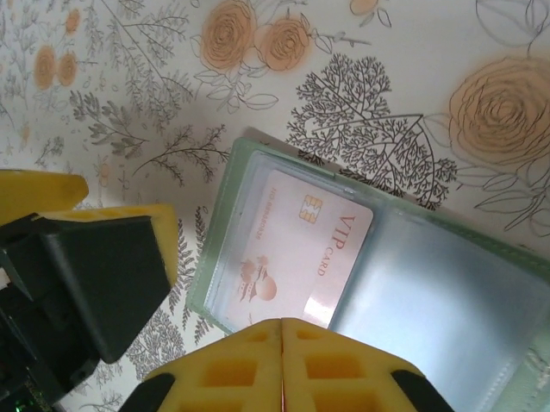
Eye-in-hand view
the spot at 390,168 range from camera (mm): 144
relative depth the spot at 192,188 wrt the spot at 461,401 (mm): 77
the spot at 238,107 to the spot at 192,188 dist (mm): 57
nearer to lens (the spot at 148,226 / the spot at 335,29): spot at 148,226
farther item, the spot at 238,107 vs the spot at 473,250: spot at 238,107
